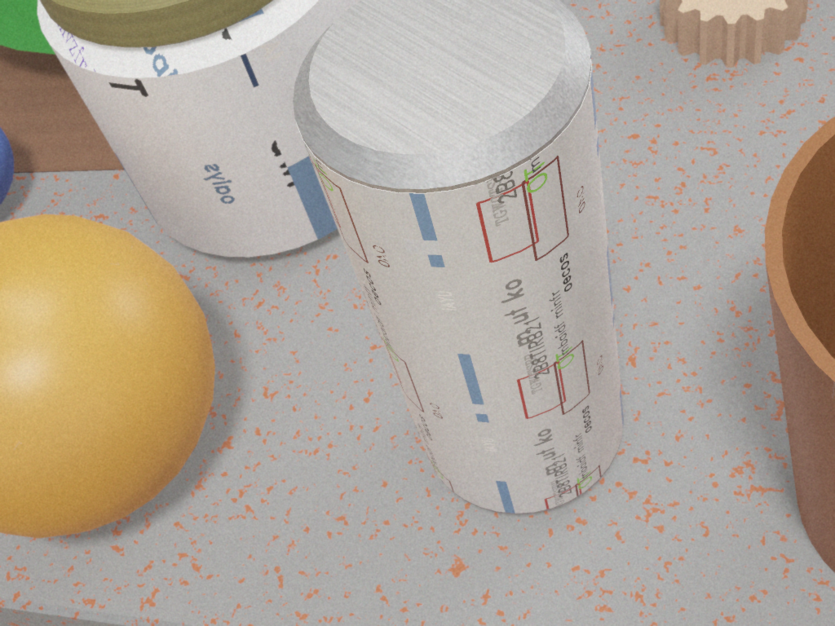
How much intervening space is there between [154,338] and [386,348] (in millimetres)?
60

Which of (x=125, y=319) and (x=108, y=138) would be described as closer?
(x=125, y=319)

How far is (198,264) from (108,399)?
103 millimetres

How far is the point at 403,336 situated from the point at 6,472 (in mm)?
101

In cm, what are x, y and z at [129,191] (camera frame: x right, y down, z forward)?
(-9.7, -4.1, 38.6)

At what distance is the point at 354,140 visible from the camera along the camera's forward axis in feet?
0.624

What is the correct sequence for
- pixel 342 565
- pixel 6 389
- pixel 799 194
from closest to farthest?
pixel 799 194
pixel 6 389
pixel 342 565

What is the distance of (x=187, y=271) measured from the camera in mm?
360

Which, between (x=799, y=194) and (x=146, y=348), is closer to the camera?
(x=799, y=194)

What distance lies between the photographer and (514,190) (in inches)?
7.50

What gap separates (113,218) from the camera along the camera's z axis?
1.246 ft

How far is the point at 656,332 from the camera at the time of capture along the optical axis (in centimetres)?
31.5

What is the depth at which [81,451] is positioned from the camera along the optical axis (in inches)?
10.38

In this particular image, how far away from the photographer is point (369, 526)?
0.298 m

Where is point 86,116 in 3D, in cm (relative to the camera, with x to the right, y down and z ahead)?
(-11.9, -7.0, 41.1)

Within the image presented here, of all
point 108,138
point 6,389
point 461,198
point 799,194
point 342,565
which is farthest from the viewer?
point 108,138

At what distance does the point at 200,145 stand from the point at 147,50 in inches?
1.23

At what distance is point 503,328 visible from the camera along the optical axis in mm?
220

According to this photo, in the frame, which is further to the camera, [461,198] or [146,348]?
[146,348]

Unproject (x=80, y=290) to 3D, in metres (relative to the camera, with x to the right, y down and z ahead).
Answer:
(-0.079, -0.005, 0.268)

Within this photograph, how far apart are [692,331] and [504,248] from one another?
12.8 centimetres

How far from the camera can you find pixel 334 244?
355mm

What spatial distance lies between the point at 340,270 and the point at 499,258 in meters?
0.151
